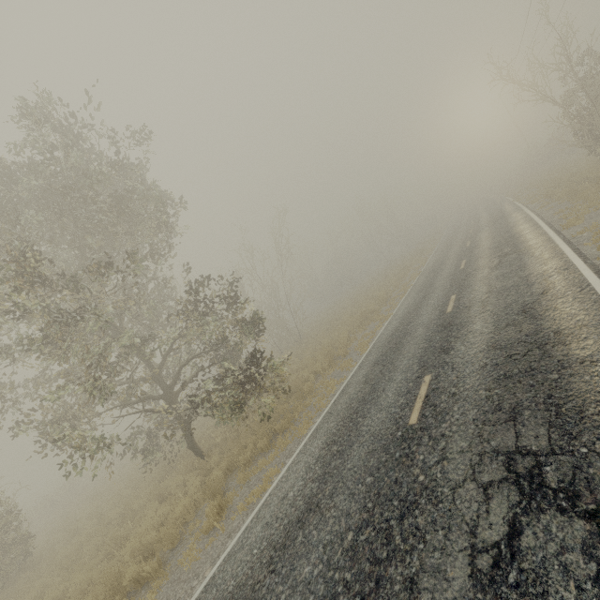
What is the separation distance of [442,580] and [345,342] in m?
12.8

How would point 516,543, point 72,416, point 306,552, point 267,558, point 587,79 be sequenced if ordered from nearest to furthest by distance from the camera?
point 516,543, point 306,552, point 267,558, point 72,416, point 587,79

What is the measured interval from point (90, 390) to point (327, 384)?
8.00m

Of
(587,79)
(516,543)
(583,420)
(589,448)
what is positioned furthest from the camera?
(587,79)

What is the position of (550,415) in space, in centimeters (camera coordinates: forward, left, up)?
(426, -356, -164)

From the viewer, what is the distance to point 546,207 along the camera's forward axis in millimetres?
17484

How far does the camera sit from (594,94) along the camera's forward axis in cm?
1500

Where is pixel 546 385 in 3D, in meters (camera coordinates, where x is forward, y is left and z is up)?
(4.82, -3.95, -1.38)

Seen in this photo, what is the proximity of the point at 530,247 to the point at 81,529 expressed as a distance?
23398mm

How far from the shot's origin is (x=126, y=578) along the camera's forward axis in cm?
704

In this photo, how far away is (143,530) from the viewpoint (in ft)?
30.0

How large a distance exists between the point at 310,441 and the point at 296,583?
13.1 feet

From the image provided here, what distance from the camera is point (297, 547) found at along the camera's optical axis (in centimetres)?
484

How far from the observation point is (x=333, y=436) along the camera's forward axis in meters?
7.57

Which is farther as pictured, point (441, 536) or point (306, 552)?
point (306, 552)

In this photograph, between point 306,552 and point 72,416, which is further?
point 72,416

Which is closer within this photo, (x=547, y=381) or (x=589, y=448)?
(x=589, y=448)

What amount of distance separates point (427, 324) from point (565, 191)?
46.0 feet

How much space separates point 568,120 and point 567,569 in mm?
21720

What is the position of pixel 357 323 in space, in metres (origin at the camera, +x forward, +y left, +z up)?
(18.72, -3.60, -1.49)

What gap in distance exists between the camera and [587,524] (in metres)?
2.91

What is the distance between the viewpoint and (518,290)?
8758mm
